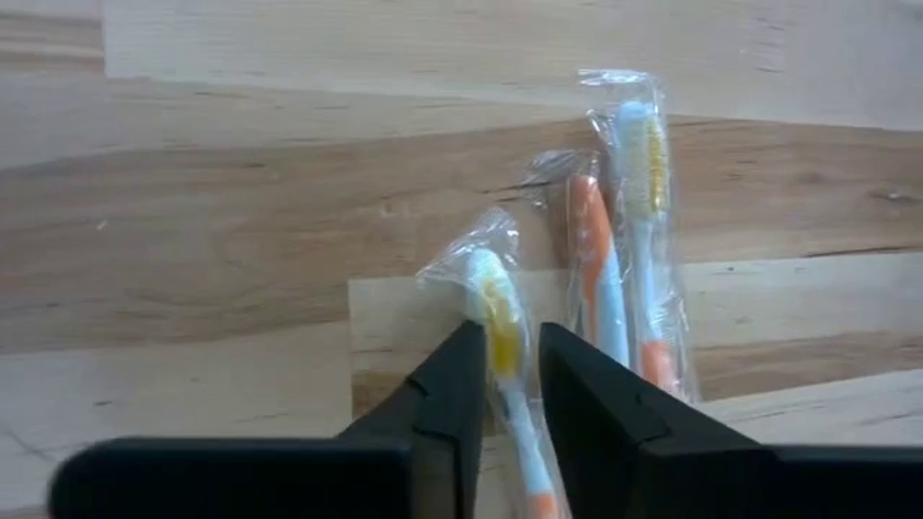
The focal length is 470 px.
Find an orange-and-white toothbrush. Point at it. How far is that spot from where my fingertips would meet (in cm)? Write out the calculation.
Where the fingertips would meet: pixel (507, 344), depth ≈ 11.0 cm
Orange-and-white toothbrush: pixel (603, 332), depth ≈ 12.8 cm
Forward = object depth - fingertip depth = 12.8 - 11.0 = 1.8 cm
Right of the fingertips ≈ 2.8 cm
Down from the fingertips ≈ 0.0 cm
Distance = sqrt(forward^2 + right^2 + down^2) = sqrt(1.8^2 + 2.8^2 + 0.0^2) = 3.3 cm
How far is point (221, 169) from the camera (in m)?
0.10
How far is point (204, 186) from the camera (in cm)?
10.2
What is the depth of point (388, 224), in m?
0.11
